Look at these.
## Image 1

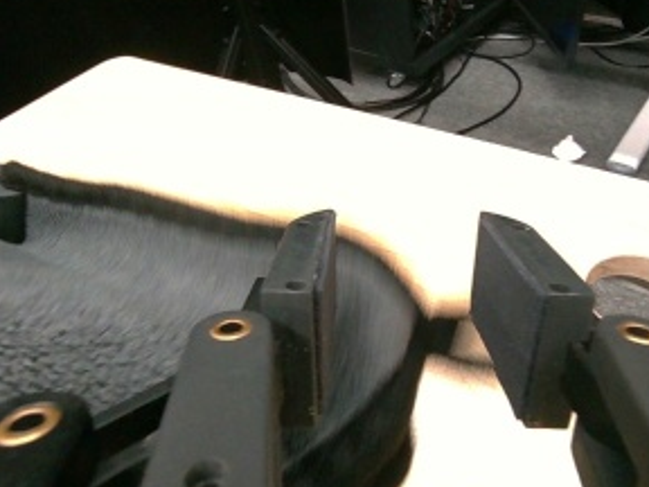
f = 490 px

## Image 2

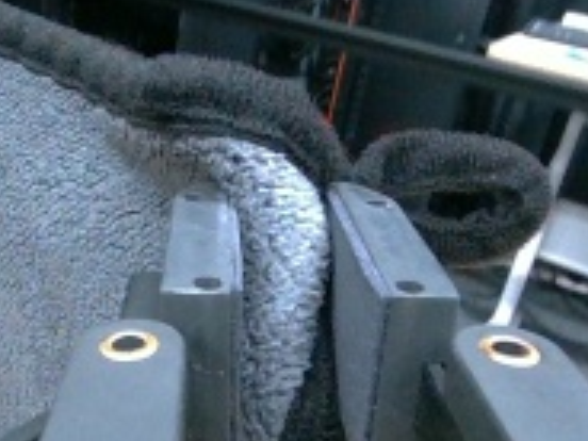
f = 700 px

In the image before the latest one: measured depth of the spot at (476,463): 19.2 centimeters
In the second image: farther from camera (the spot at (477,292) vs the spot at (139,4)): the spot at (477,292)
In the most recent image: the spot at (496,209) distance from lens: 10.6 centimeters
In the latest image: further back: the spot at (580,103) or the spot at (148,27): the spot at (148,27)
